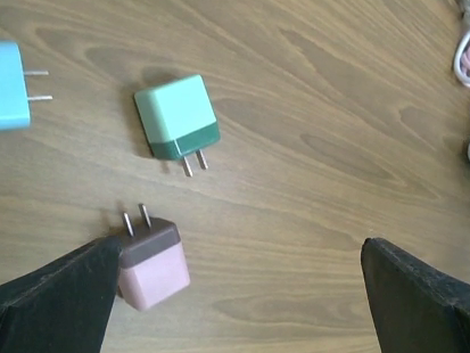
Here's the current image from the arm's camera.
Prompt: Which direction and how far sideways to align the fingertips with the mint-green USB plug located at <175, 109>? Measure in millimeters. Digits only. Count right as positive.
Response: -43

Prompt: Does the pink plug located at <153, 263> lie left or right of the jaws?
Response: left

Prompt: How far past the fingertips, in the pointing direction, is the mint-green USB plug located at <175, 109>? Measure in millimeters. Digits only.
Response: 127

Prompt: the depth at the pink plug located at <153, 263>? Measure in millimeters. Digits only.
Response: 267

